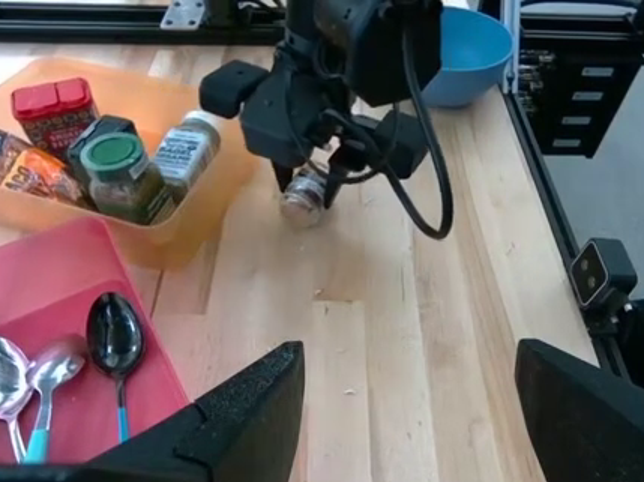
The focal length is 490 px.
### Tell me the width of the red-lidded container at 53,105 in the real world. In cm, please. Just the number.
6.6

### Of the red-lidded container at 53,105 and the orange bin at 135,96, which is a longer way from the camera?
orange bin

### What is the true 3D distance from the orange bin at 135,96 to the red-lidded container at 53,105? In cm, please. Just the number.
11.9

